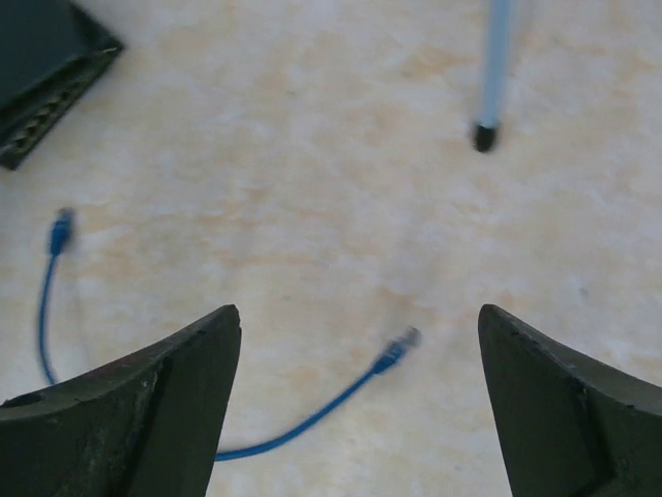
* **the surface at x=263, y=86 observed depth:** 401 millimetres
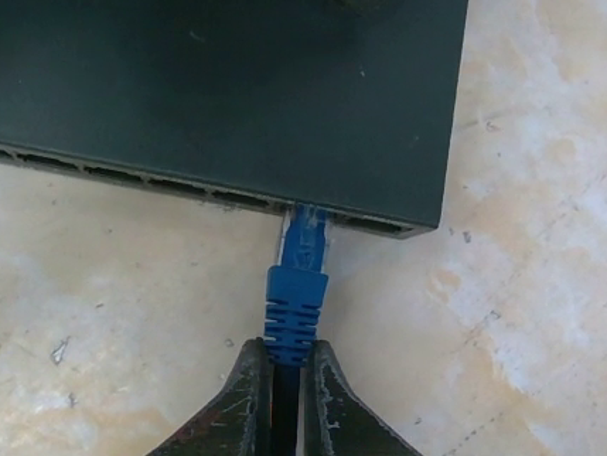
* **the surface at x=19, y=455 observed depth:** 139 millimetres
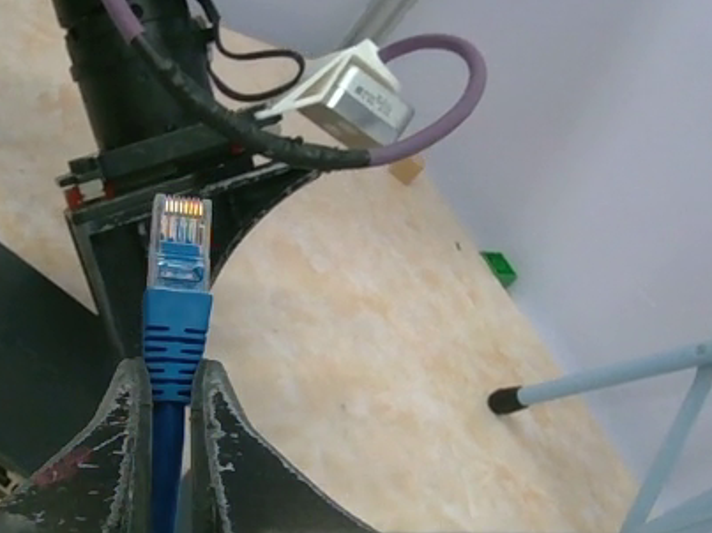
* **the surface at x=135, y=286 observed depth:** 297 millimetres
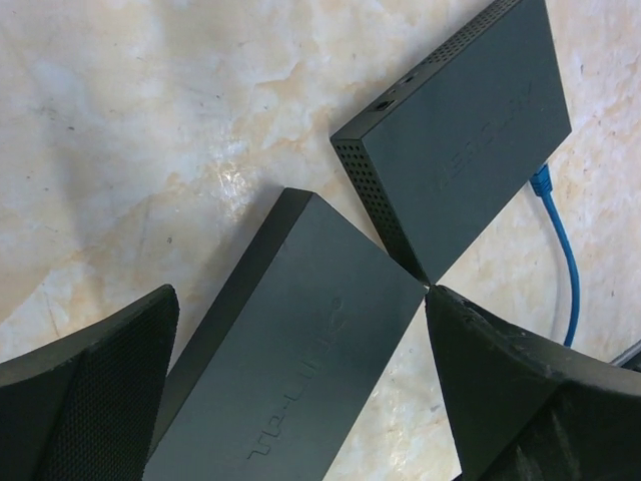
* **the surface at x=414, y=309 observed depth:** 243 millimetres
